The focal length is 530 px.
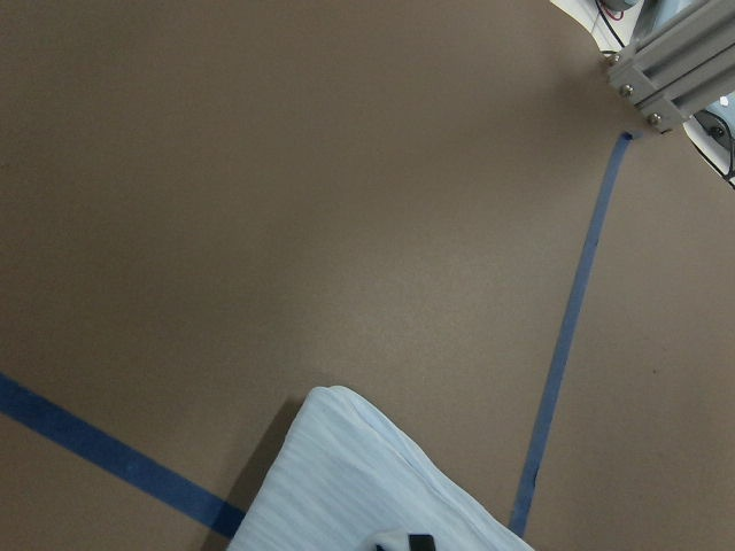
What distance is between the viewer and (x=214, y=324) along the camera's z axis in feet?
0.704

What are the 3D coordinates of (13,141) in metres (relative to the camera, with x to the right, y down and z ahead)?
(-0.133, -0.052, 0.200)

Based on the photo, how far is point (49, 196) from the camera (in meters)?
0.200

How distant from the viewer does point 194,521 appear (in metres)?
0.189

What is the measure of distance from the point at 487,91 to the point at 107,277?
0.826 feet

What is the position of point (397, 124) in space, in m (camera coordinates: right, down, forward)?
(0.016, -0.085, 0.295)

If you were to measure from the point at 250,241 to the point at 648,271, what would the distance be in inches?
10.75

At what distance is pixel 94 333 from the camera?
19.3 centimetres

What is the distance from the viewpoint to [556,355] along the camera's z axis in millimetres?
298

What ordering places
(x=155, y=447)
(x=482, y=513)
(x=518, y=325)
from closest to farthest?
(x=155, y=447) → (x=482, y=513) → (x=518, y=325)

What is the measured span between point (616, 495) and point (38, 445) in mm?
274

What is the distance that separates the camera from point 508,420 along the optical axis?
268mm

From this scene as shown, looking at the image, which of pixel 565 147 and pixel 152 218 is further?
pixel 565 147

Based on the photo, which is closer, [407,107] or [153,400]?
[153,400]

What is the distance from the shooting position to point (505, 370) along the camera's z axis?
278mm

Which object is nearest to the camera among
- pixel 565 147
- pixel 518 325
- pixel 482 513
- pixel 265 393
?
pixel 265 393

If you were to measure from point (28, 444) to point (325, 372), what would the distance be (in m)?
0.109

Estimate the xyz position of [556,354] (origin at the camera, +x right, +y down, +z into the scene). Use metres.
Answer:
(0.105, 0.042, 0.298)

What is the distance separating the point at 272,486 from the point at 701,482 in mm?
274

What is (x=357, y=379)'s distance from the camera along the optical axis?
236mm

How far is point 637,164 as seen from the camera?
39.4 cm

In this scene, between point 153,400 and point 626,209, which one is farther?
point 626,209

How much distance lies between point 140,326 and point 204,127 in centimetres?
9.5
